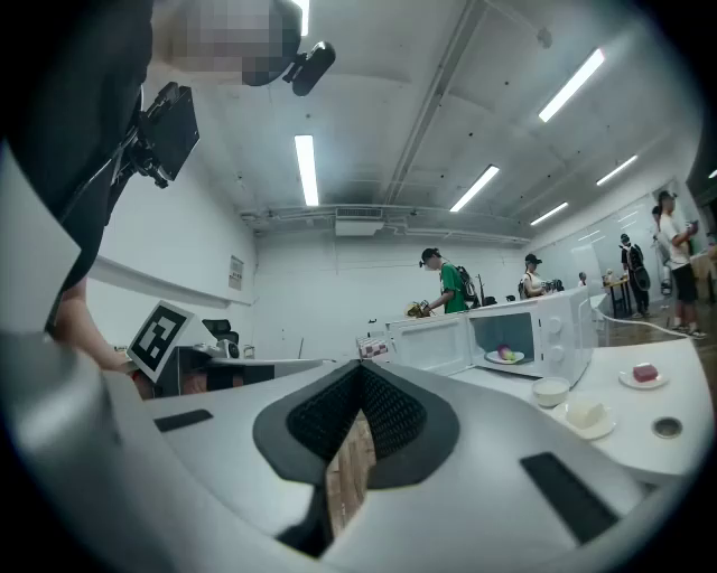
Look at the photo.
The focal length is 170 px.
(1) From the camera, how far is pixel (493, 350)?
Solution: 2.1 ft
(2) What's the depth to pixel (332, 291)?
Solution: 11.3 ft
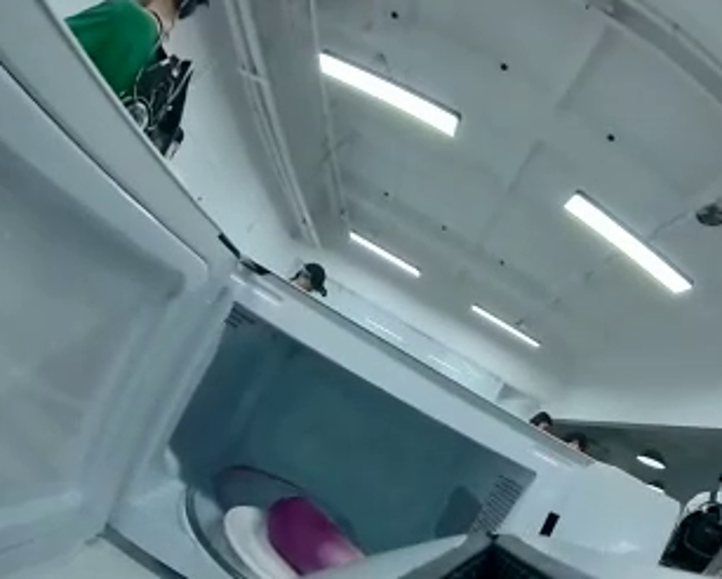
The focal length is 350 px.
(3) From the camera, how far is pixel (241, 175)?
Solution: 14.7 ft
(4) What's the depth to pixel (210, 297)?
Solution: 0.9 ft
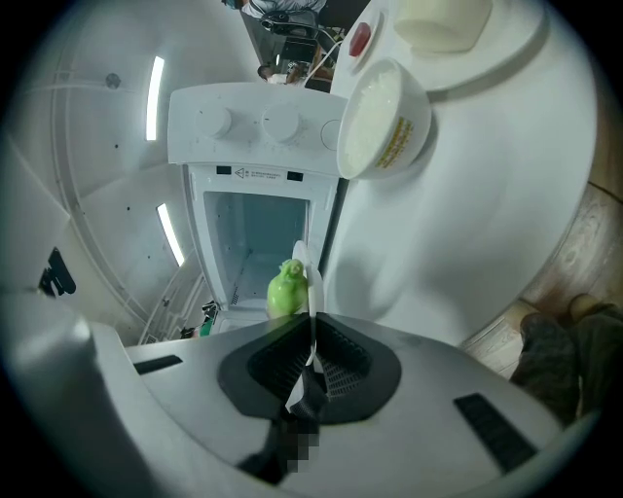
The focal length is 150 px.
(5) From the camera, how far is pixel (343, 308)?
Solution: 0.7 ft
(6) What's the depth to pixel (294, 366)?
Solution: 0.3 ft
